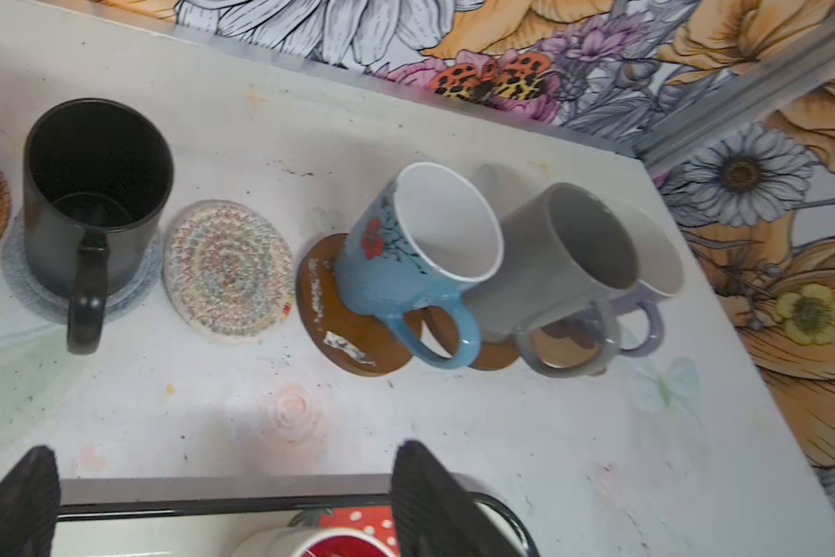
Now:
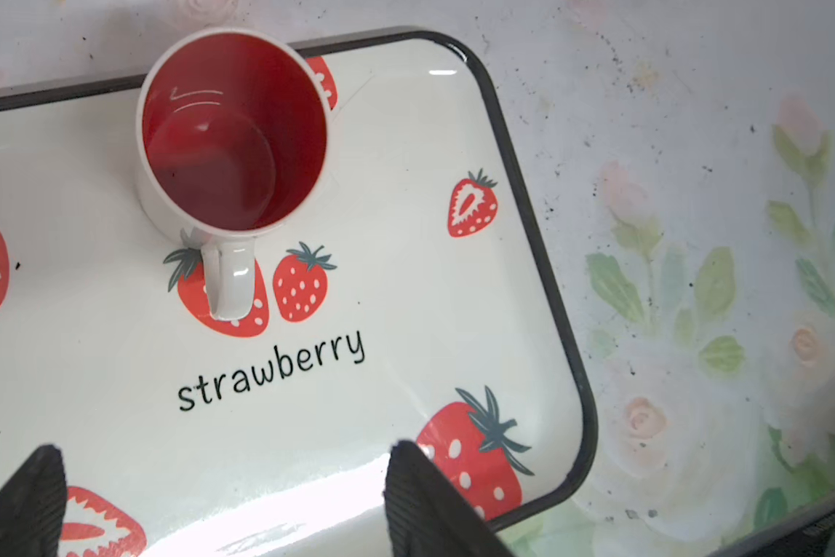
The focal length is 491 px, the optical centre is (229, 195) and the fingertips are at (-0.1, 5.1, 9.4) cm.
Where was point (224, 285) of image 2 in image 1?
out of view
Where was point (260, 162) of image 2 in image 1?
out of view
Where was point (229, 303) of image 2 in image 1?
out of view
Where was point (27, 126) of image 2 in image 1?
[118, 537]
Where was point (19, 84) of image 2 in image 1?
[116, 478]
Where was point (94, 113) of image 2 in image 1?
[180, 532]
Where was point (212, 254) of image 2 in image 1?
out of view
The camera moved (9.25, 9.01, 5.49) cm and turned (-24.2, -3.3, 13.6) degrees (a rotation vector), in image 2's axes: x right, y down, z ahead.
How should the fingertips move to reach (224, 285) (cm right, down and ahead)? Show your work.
Match in image 1: out of view, so can't triangulate
Depth by eye: about 20.8 cm
Right of the camera: about -0.2 cm
Down from the camera: about 3.5 cm
From the fingertips = (right, down, depth) - fingertips = (-0.2, 3.5, 20.8) - (-0.1, 5.1, 9.4) = (-0.1, -1.6, 11.4) cm
Between the fingers? no
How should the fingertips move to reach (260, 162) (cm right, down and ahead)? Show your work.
Match in image 1: out of view, so can't triangulate
Depth by eye: about 27.9 cm
Right of the camera: about 1.8 cm
Down from the camera: about -1.7 cm
From the fingertips = (right, down, depth) - fingertips = (1.8, -1.7, 27.9) - (-0.1, 5.1, 9.4) = (1.9, -6.8, 18.5) cm
Between the fingers? no
